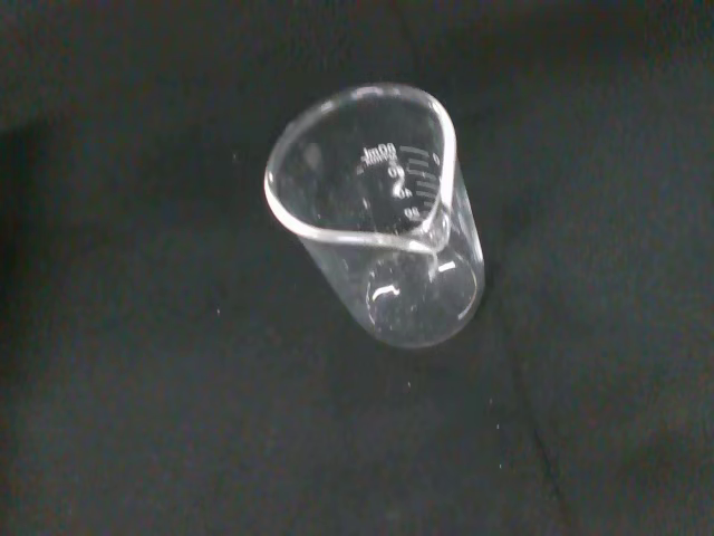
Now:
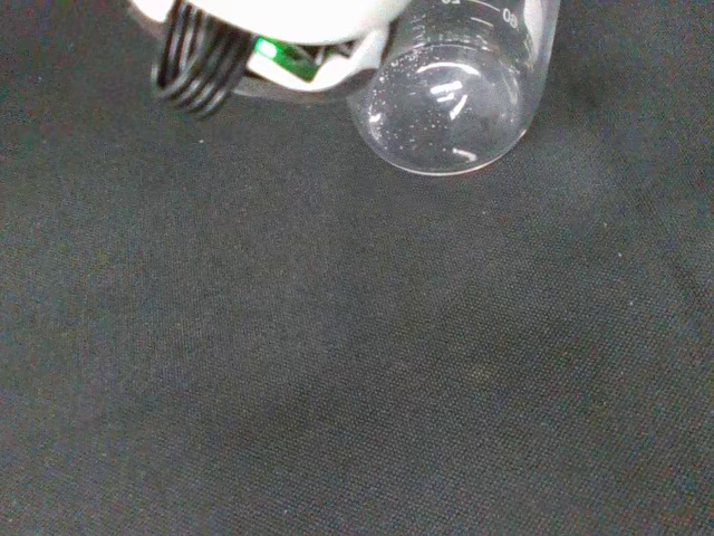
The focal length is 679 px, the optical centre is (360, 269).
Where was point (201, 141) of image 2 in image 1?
[218, 308]
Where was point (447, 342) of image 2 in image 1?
[375, 485]
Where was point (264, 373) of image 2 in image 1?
[251, 501]
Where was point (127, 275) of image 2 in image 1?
[164, 417]
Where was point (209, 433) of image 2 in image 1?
out of view
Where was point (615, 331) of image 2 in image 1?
[488, 484]
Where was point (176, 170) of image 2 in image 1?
[200, 332]
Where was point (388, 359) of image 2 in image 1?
[334, 495]
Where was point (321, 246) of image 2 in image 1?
[296, 401]
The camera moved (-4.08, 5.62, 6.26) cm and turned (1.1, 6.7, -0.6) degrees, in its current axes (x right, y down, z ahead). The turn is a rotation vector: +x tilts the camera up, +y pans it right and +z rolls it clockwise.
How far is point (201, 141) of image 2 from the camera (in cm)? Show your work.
In image 1: (218, 308)
Lens distortion: small
Without the rotation = (218, 308) rotated by (-1.1, -6.7, 0.6) degrees = (132, 321)
Disparity in y = 321 − 141 = 180 px
Pixels from centre = 321 − 269 = 52 px
Depth = (focal length × move down − pixels from centre × move ahead) ÷ disparity = (679 × 5.62 − 52 × 6.26) ÷ 180 = (3815.98 − 325.52) ÷ 180 = 3490.46 ÷ 180 = 19.4 cm
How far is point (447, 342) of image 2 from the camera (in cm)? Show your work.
In image 1: (375, 485)
Lens distortion: small
Without the rotation = (375, 485) rotated by (-1.1, -6.7, 0.6) degrees = (293, 500)
Disparity in y = 500 − 342 = 158 px
Pixels from centre = 500 − 269 = 231 px
Depth = (focal length × move down − pixels from centre × move ahead) ÷ disparity = (679 × 5.62 − 231 × 6.26) ÷ 158 = (3815.98 − 1446.06) ÷ 158 = 2369.92 ÷ 158 = 15.0 cm
